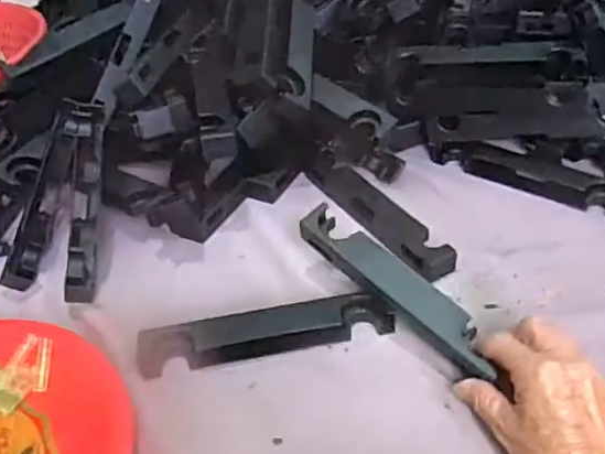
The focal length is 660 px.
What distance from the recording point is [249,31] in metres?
0.690

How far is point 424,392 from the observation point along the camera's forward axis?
474 mm

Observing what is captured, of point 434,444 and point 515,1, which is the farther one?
point 515,1

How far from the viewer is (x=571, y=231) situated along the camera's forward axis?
1.940 ft

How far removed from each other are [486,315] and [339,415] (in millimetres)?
151

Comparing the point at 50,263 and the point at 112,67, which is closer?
the point at 50,263

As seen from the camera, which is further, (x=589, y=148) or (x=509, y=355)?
(x=589, y=148)

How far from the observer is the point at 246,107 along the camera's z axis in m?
0.658

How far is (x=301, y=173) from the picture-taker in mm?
673

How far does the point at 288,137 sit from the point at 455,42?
20.9cm

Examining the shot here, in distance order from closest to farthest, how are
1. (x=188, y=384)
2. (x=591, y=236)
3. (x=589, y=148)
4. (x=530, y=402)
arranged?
(x=530, y=402)
(x=188, y=384)
(x=591, y=236)
(x=589, y=148)

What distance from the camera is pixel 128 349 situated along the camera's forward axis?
0.527 metres

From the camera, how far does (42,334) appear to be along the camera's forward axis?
51.9cm

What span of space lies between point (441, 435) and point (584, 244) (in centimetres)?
24.0

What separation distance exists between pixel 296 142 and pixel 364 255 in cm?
19.7

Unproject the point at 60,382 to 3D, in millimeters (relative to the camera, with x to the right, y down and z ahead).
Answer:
(-184, 119, 504)

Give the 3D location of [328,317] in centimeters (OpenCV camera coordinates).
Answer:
(2.1, 7.2, 51.8)

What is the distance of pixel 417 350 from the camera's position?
502 millimetres

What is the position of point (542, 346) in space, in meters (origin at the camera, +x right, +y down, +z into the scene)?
(0.160, 0.080, 0.432)

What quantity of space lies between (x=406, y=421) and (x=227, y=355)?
0.146m

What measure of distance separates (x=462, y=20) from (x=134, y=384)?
49.0 centimetres

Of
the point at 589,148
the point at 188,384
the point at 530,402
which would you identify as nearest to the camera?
the point at 530,402

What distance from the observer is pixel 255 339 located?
1.686ft
